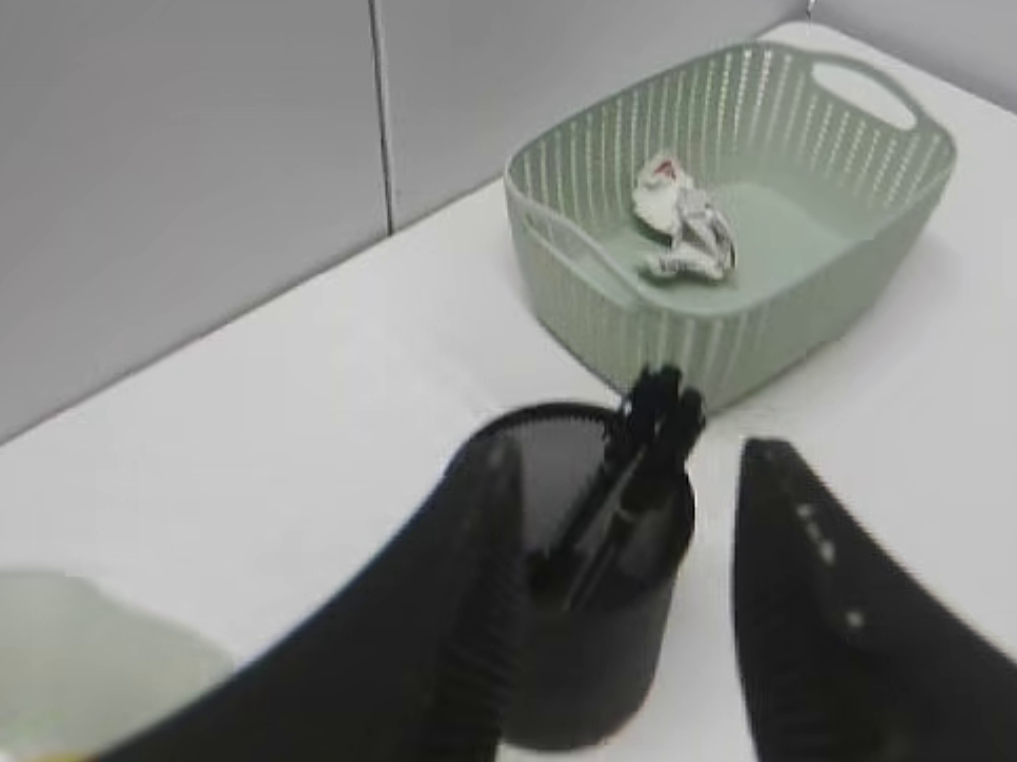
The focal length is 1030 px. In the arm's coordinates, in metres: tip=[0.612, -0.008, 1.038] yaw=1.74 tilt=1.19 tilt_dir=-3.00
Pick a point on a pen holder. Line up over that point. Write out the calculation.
Pen holder: pixel (586, 655)
Spot straight below the gripper: below the image
Error right in the image ≈ 0.008 m
Error up in the image ≈ 0.077 m
Image right, in the arm's axes = (cos(yaw), sin(yaw)) = (cos(1.74), sin(1.74)) = (-0.168, 0.986)
Image up, in the arm's axes = (-sin(yaw), cos(yaw)) = (-0.986, -0.168)
Move = error right * image right + error up * image up = 0.008 * (-0.168, 0.986) + 0.077 * (-0.986, -0.168) = (-0.077, -0.005) m
Target = tip + move = (0.612, -0.008) + (-0.077, -0.005) = (0.535, -0.013) m
Distance to move = sqrt((-0.077)^2 + (-0.005)^2) = 0.077 m
Lined up before moving (within 0.02 m)? 0.077 >= 0.02, so no
